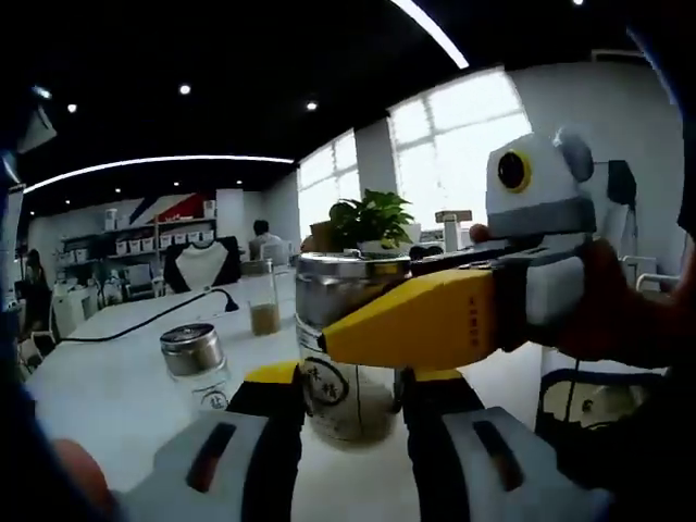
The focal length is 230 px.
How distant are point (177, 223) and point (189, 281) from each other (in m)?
4.023

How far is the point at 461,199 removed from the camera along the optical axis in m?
2.177

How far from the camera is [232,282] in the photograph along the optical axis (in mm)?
1043

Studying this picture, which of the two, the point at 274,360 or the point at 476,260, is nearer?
the point at 476,260

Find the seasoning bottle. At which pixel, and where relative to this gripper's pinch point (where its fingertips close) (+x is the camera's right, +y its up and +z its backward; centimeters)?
[346,405], offset (-0.1, -0.5, 4.9)

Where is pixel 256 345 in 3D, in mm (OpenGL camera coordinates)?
(-146, -125, -297)

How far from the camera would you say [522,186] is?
0.336ft

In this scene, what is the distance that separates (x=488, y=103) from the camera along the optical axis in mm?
1679

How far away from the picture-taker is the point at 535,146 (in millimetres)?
87

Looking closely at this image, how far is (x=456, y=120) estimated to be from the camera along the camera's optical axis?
2.008 metres

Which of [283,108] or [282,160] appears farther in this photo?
[282,160]

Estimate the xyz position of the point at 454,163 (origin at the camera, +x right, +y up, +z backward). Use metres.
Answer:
(1.065, 1.048, -2.160)

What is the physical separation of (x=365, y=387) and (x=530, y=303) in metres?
0.064

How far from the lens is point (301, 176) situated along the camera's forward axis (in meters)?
4.255

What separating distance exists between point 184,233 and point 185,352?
197.96 inches

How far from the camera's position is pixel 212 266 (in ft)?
3.374

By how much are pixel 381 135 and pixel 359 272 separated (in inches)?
123.96

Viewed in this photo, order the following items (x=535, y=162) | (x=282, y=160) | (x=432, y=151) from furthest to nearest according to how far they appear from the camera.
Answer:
(x=282, y=160)
(x=432, y=151)
(x=535, y=162)
